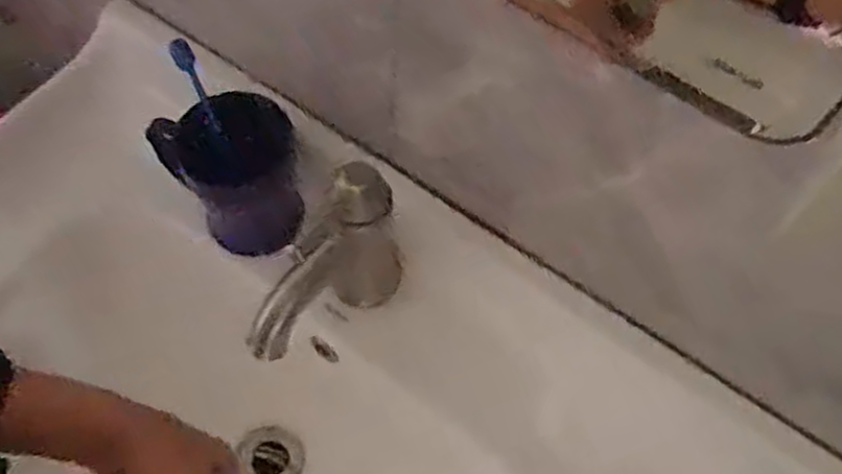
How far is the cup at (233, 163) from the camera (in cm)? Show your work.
Edges: (196, 103), (279, 251)
Physical size ≈ 14.0 cm
Size in pixels = sqrt((279 - 196)^2 + (251 - 103)^2) = 170 px
Focal length ≈ 830 px
Depth = focal length * physical size / size in pixels = 830 * 14.0 / 170 = 68.4 cm
